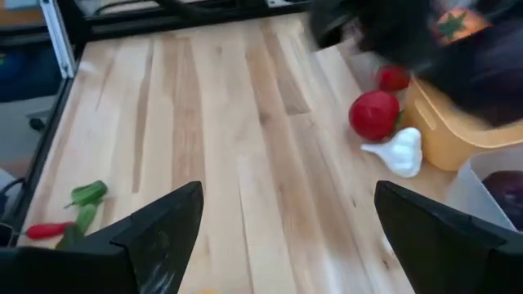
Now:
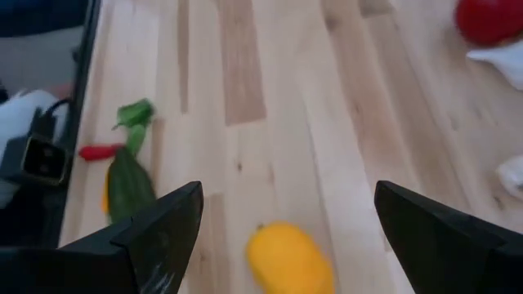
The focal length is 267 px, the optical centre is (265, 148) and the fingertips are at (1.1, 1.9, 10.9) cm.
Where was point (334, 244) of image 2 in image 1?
out of view
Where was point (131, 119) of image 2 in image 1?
[84, 199]
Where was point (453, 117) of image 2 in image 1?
[353, 196]
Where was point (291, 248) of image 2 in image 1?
out of view
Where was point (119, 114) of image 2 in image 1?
[73, 195]
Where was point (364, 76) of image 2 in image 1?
[287, 162]
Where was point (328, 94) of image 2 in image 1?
[259, 177]
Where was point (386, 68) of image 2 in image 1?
[304, 156]
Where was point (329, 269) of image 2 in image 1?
out of view
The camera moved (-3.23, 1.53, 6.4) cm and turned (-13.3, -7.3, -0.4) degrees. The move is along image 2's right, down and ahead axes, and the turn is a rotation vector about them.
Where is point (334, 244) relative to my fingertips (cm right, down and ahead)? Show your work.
Same point in image 1: out of view, so can't triangulate
Depth by eye: about 23.2 cm
Right of the camera = (x - centre x) * depth / focal length = (334 - 265) * 23.2 / 267 = 6.0 cm
Down from the camera = (y - centre y) * depth / focal length = (244 - 148) * 23.2 / 267 = 8.3 cm
Offset = (right, down, depth) - fingertips = (6.0, 8.3, 23.2) - (1.1, 1.9, 10.9) = (4.9, 6.4, 12.3) cm
Would closing now pinch that exact spot? no
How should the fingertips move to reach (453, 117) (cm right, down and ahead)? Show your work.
Same point in image 1: (353, 196)
Lens distortion: small
Without the rotation = (353, 196) rotated by (13.3, 7.3, 0.4) degrees = (391, 135)
Shift in x = 391 - 453 = -62 px
Pixels from centre = 391 - 265 = 126 px
Depth = (focal length * move right - pixels from centre * move ahead) / shift = (267 * (-3.23) - 126 * 6.4) / (-62) = (-862.41 - 806.4) / (-62) = -1668.81 / (-62) = 26.9 cm
Right of the camera: about 19.1 cm
Down from the camera: about -3.2 cm
Offset = (right, down, depth) - fingertips = (19.1, -3.2, 26.9) - (1.1, 1.9, 10.9) = (18.0, -5.1, 16.0) cm
Would closing now pinch that exact spot? no
